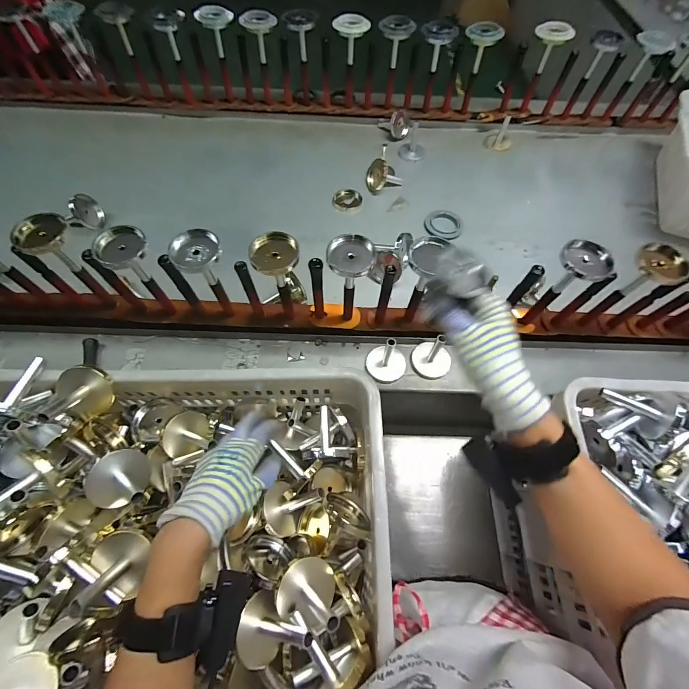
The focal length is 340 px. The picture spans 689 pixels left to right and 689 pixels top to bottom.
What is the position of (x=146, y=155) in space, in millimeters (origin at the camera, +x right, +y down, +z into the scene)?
(-491, -470, 842)

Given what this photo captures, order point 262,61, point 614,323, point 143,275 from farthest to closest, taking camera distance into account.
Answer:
1. point 262,61
2. point 614,323
3. point 143,275

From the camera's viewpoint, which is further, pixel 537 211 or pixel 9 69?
pixel 9 69

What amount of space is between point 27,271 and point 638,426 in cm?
91.5

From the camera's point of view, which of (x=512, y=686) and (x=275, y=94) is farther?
(x=275, y=94)

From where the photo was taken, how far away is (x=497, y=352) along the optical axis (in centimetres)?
31.6

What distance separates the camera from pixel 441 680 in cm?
23.3

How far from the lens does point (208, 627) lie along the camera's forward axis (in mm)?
304

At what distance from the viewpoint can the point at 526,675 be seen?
0.223 m

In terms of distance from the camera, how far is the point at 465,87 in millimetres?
820

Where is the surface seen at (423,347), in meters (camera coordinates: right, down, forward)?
(0.133, 0.005, 0.570)

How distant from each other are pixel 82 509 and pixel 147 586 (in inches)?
7.57

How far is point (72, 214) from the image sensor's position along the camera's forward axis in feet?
2.170

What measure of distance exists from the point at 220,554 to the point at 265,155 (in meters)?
0.841

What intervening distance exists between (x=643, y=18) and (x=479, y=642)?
8.707ft

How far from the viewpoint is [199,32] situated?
2.438 ft

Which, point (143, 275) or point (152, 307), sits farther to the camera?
point (152, 307)

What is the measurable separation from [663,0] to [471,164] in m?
1.783

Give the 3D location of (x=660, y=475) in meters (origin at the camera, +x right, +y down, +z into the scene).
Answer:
(0.357, 0.149, 0.383)

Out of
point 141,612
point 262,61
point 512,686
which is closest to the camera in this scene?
point 512,686

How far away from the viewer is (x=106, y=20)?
0.733 meters

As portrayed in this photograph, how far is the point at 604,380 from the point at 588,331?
0.565 feet

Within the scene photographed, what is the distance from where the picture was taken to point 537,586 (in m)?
0.486
